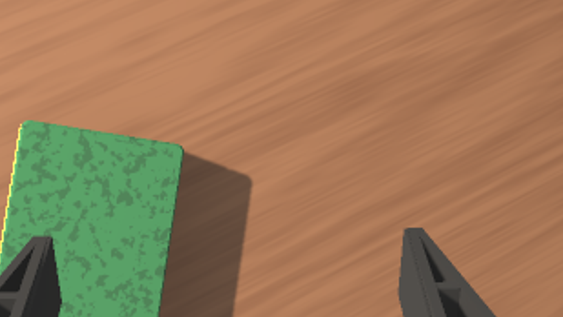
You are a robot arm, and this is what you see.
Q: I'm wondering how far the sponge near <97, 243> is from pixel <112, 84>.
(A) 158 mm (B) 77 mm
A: (B) 77 mm
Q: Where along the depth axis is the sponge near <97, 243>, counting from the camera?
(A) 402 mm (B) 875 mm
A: (A) 402 mm
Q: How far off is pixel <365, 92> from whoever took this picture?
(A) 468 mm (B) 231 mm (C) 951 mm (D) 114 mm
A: (A) 468 mm
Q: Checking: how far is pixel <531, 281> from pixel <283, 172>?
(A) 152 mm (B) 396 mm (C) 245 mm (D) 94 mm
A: (A) 152 mm
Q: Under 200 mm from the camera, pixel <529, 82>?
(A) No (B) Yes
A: (A) No
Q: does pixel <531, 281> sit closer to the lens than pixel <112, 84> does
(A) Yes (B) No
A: (B) No
